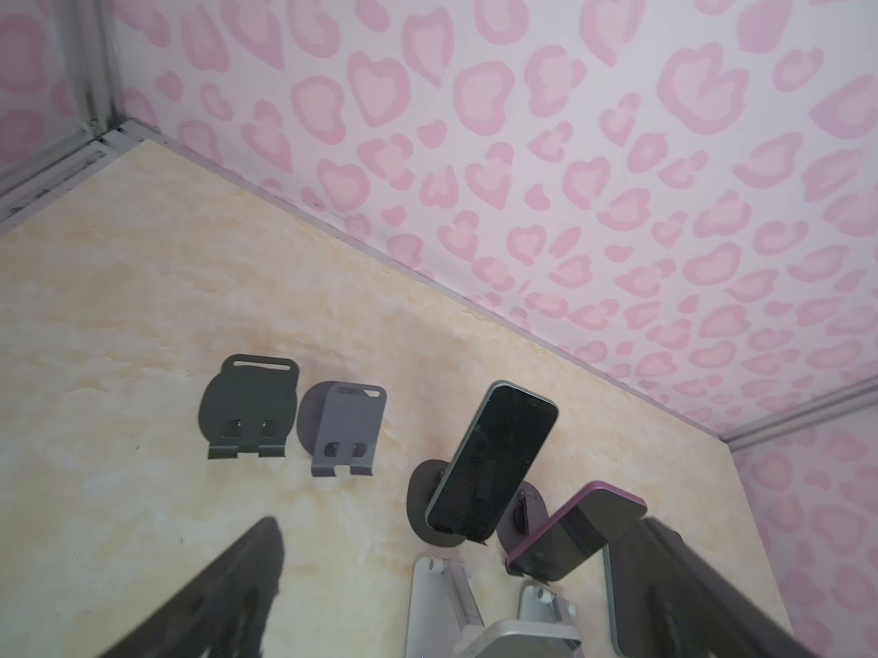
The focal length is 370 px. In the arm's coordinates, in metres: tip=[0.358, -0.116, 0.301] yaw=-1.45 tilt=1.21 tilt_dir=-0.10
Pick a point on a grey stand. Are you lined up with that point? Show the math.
Grey stand: at (342, 409)
Where the gripper would land if lowered vertically: (265, 617)
Error right in the image ≈ 0.016 m
Error up in the image ≈ 0.145 m
Image right, in the arm's axes = (cos(yaw), sin(yaw)) = (cos(-1.45), sin(-1.45)) = (0.121, -0.993)
Image up, in the arm's axes = (-sin(yaw), cos(yaw)) = (0.993, 0.121)
Move = error right × image right + error up × image up = 0.016 × (0.121, -0.993) + 0.145 × (0.993, 0.121) = (0.146, 0.002) m
New position = tip + move = (0.358, -0.116) + (0.146, 0.002) = (0.504, -0.114) m
Distance to move = √(0.146² + 0.002²) = 0.146 m
Lined up (within 0.02 m)? 0.146 ≥ 0.02, so no
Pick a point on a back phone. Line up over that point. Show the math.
Back phone: at (514, 419)
Where the gripper would land if lowered vertically: (265, 617)
Error right in the image ≈ 0.142 m
Error up in the image ≈ 0.125 m
Image right, in the arm's axes = (cos(yaw), sin(yaw)) = (cos(-1.45), sin(-1.45)) = (0.121, -0.993)
Image up, in the arm's axes = (-sin(yaw), cos(yaw)) = (0.993, 0.121)
Move = error right × image right + error up × image up = 0.142 × (0.121, -0.993) + 0.125 × (0.993, 0.121) = (0.141, -0.126) m
New position = tip + move = (0.358, -0.116) + (0.141, -0.126) = (0.499, -0.242) m
Distance to move = √(0.141² + (-0.126)²) = 0.189 m
Lined up to begin with (within 0.02 m)? 0.189 ≥ 0.02, so no
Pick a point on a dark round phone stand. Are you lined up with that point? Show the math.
Dark round phone stand: at (426, 476)
Where the gripper would land if lowered vertically: (265, 617)
Error right in the image ≈ 0.131 m
Error up in the image ≈ 0.121 m
Image right, in the arm's axes = (cos(yaw), sin(yaw)) = (cos(-1.45), sin(-1.45)) = (0.121, -0.993)
Image up, in the arm's axes = (-sin(yaw), cos(yaw)) = (0.993, 0.121)
Move = error right × image right + error up × image up = 0.131 × (0.121, -0.993) + 0.121 × (0.993, 0.121) = (0.136, -0.115) m
New position = tip + move = (0.358, -0.116) + (0.136, -0.115) = (0.494, -0.231) m
Distance to move = √(0.136² + (-0.115)²) = 0.178 m
Lined up (within 0.02 m)? 0.178 ≥ 0.02, so no
